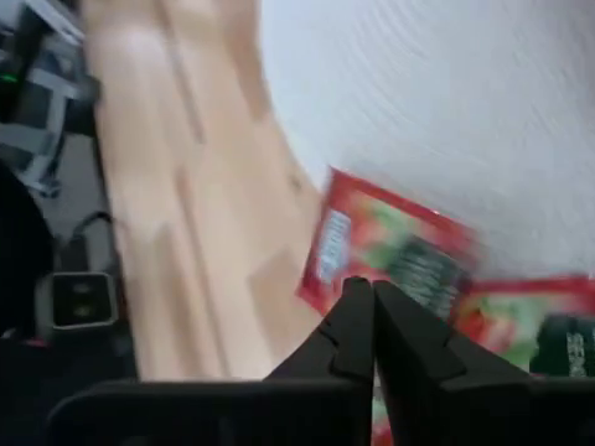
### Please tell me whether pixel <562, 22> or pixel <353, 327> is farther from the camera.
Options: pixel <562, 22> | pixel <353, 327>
pixel <562, 22>

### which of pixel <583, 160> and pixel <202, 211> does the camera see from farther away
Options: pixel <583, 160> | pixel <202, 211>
pixel <202, 211>

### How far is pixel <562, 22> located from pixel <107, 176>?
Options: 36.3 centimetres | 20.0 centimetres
36.3 centimetres

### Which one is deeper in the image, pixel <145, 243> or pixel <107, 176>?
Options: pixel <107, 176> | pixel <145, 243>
pixel <107, 176>

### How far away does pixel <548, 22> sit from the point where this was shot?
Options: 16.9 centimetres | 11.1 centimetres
11.1 centimetres

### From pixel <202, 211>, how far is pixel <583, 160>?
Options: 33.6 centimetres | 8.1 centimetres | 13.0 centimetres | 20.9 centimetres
20.9 centimetres

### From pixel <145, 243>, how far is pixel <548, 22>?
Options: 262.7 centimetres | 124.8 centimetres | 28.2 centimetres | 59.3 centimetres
28.2 centimetres

